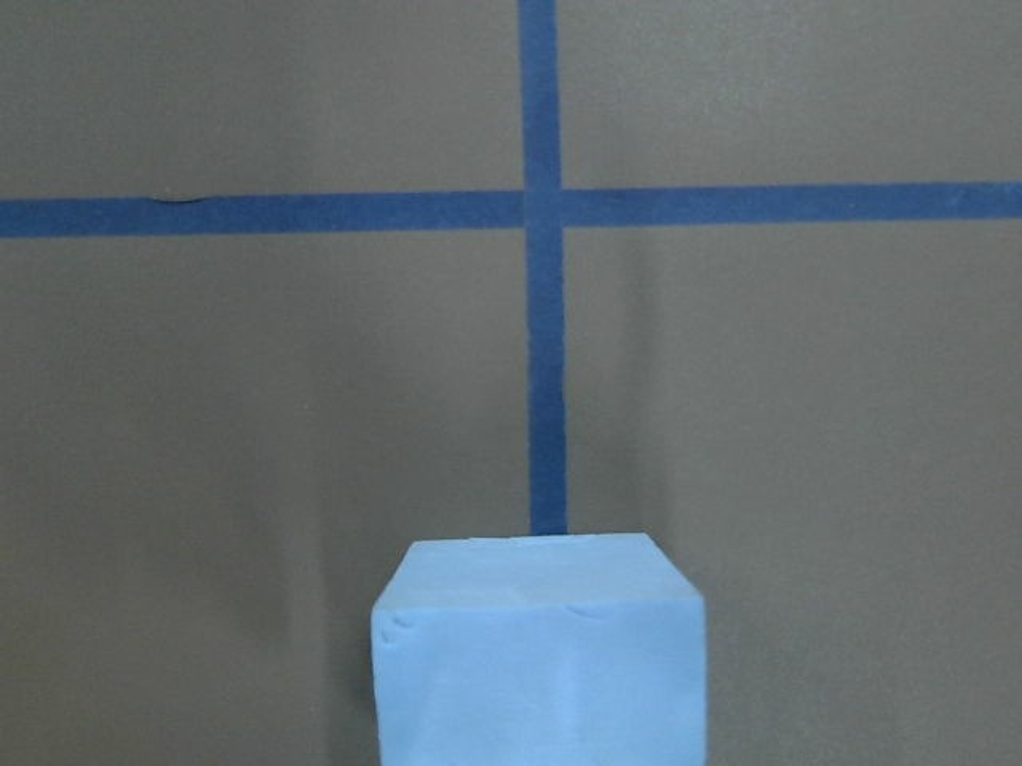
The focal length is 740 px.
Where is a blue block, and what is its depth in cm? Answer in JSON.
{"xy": [527, 650], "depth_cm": 13.3}
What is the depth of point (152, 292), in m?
0.190
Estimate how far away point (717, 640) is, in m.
0.195
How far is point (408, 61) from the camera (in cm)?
19.0
